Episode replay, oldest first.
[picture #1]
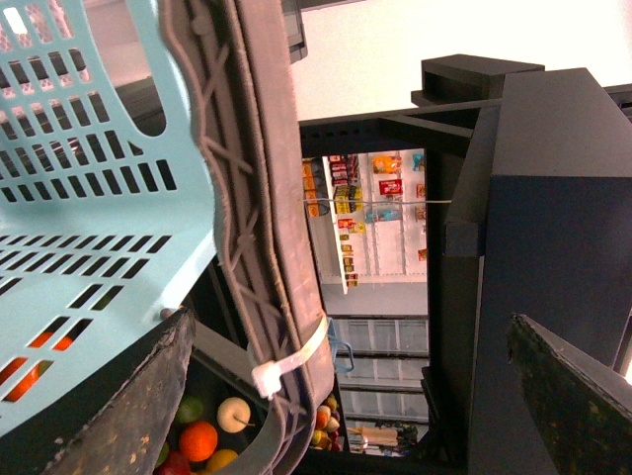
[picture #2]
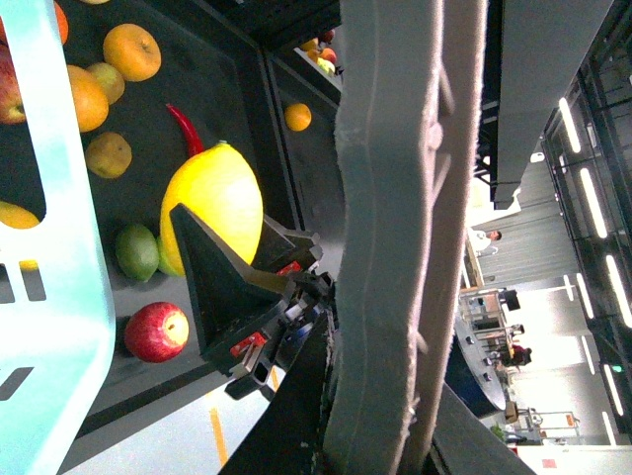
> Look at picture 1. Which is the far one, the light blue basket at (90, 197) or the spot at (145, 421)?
light blue basket at (90, 197)
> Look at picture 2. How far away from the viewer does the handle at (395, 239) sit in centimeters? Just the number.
5.6
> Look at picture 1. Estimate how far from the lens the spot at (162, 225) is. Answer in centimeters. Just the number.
30.9
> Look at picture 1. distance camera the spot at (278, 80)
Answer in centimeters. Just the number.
8.6
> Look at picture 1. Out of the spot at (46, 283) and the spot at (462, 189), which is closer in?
spot at (46, 283)
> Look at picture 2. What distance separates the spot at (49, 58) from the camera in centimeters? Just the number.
18.1
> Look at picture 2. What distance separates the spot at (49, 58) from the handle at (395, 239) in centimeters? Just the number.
20.2
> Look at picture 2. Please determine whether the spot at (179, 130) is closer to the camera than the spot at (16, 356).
no
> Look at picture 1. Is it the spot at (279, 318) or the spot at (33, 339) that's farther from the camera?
spot at (33, 339)
